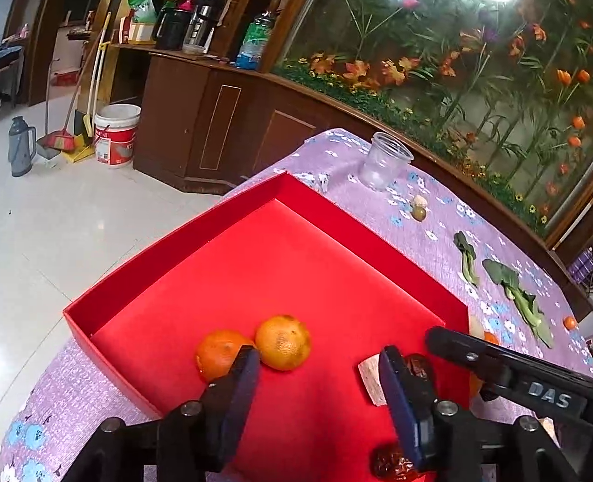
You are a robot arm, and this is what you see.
Relative to the camera, point (451, 169) sits at a depth of 4.0 ft.
Point (199, 232) appears at a camera distance of 0.6 ft.
Point (184, 102) sits 4.1 ft from the camera.
Measured from the camera, the closer of point (118, 389) and point (411, 131) is point (118, 389).
In camera coordinates, point (142, 382) has a depth of 0.4 ft.
Along the camera's viewing axis, point (339, 116) is 4.1 ft out.
